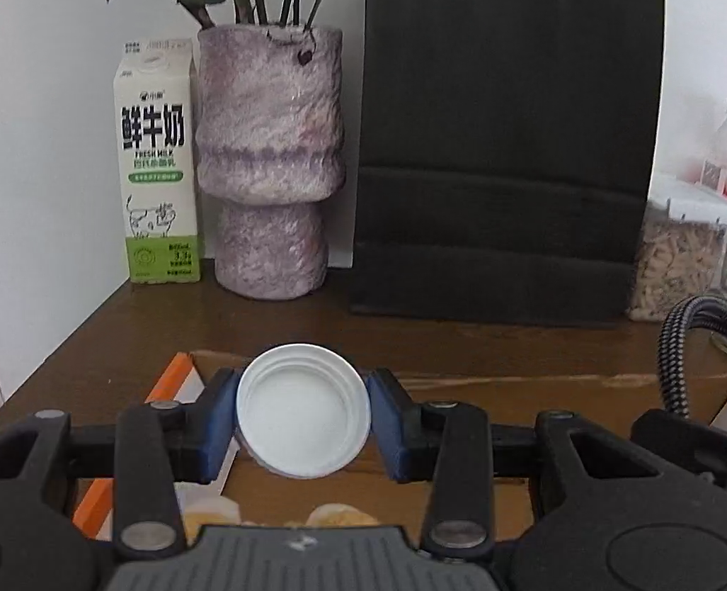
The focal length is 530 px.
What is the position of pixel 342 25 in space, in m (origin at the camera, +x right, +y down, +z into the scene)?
(-0.016, -0.255, 0.456)

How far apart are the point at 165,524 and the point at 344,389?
3.33 inches

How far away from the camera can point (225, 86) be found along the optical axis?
1.284 feet

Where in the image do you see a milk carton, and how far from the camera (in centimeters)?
[158,160], 44.7 centimeters

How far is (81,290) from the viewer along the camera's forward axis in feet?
2.051

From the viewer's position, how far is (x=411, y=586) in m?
0.054

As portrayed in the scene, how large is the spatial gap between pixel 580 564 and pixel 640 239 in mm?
459

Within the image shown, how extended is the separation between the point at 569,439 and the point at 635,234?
0.397 m

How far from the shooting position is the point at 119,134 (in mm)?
429

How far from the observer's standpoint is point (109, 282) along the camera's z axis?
0.616m

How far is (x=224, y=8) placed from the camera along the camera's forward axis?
392mm

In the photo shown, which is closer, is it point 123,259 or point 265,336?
point 265,336

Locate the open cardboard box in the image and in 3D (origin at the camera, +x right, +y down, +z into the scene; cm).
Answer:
(487, 390), at (6.5, 5.0, 26.8)

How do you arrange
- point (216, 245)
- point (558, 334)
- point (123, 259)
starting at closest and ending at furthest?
point (558, 334)
point (216, 245)
point (123, 259)

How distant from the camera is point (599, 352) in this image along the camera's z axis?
0.430 meters

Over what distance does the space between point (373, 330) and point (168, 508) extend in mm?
387

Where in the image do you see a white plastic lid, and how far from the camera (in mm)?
(303, 408), 142 mm

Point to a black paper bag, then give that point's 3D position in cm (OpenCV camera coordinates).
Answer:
(508,132), at (12.0, -13.0, 40.5)

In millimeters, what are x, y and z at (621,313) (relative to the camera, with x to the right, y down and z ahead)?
(259, 22, 485)

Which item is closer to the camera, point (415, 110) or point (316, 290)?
point (415, 110)

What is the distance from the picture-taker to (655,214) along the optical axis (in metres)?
0.422
